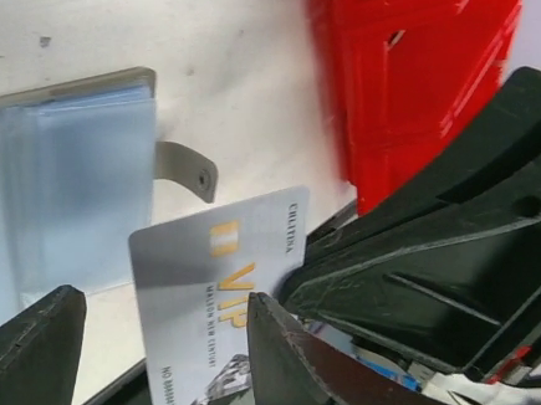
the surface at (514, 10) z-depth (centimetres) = 48
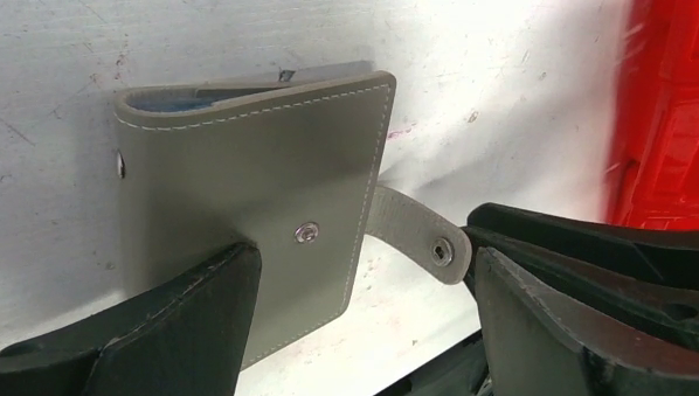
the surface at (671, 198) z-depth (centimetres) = 32
